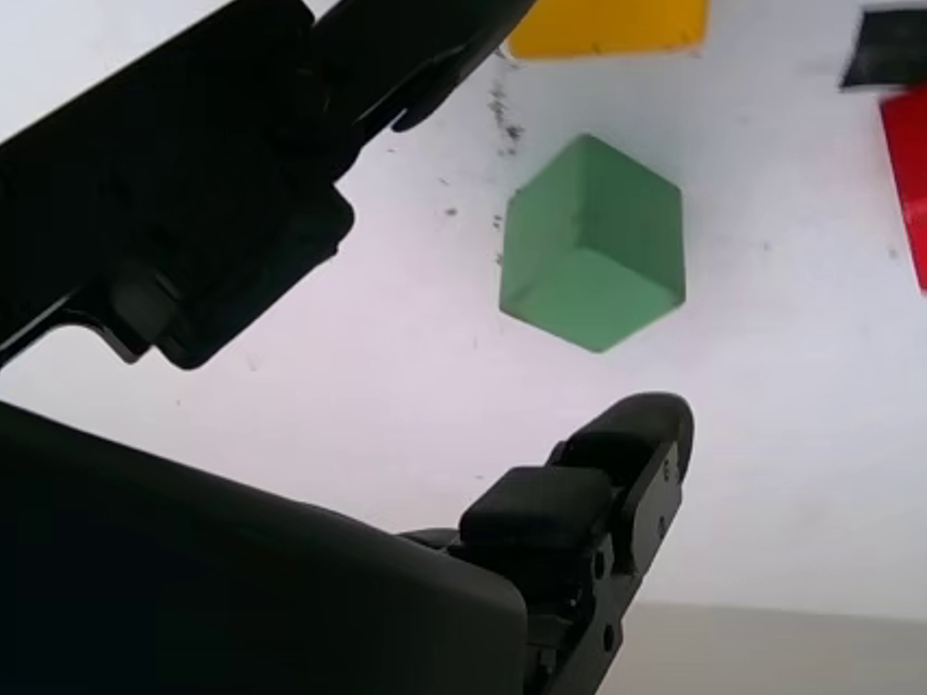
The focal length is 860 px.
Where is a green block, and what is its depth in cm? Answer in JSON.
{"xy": [595, 231], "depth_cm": 26.8}
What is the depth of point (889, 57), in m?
0.250
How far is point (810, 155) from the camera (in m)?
0.285
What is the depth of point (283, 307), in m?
0.401
